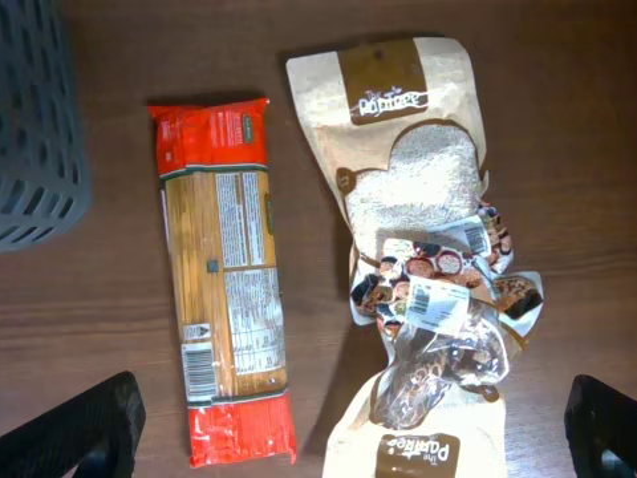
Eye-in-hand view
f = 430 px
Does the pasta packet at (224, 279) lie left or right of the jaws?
left
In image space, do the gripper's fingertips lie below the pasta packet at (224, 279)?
yes
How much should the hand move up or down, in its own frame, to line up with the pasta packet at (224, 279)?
down: 9.7 centimetres
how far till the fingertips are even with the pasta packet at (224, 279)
~21.8 centimetres
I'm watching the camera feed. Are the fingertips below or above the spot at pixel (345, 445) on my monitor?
above
